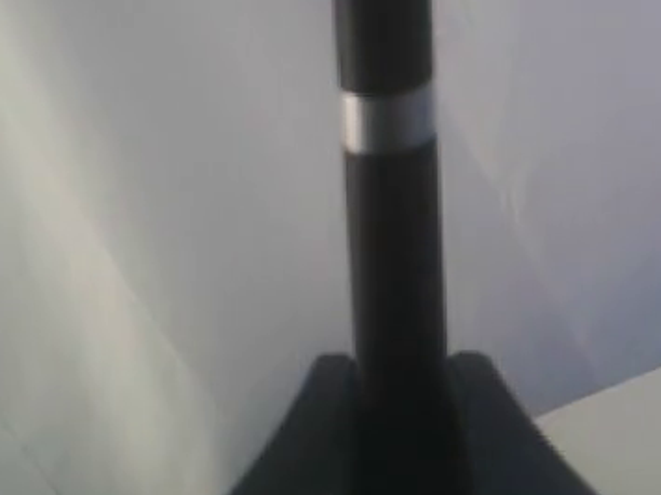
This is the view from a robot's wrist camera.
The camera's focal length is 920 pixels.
What's the distance to the point at <293, 185> from the camera position? I need it in mm. Reply in plain English.

The point at <293, 185> sits 600mm from the camera.

please estimate depth for the point at <373, 216>
I need it in mm. Reply in plain English.

The distance from the camera to the point at <373, 216> is 94mm.

depth check: the point at <548, 8> vs the point at <570, 337>, which is farther
Reply in plain English.

In terms of distance to the camera, between the point at <548, 8> and the point at <570, 337> the larger belongs to the point at <570, 337>.

